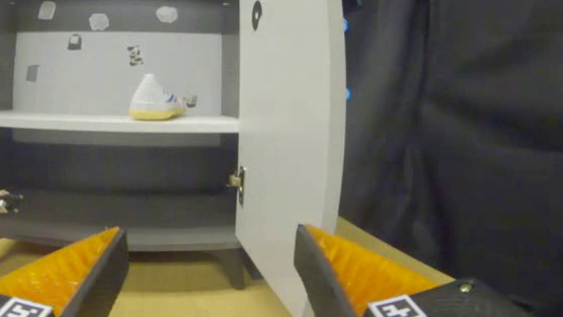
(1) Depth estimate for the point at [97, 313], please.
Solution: 3.7 inches
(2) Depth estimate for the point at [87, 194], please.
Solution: 22.5 inches
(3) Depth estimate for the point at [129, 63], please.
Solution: 24.8 inches
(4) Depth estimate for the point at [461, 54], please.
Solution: 37.0 inches
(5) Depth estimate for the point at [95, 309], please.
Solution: 3.7 inches
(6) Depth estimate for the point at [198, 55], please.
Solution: 26.8 inches
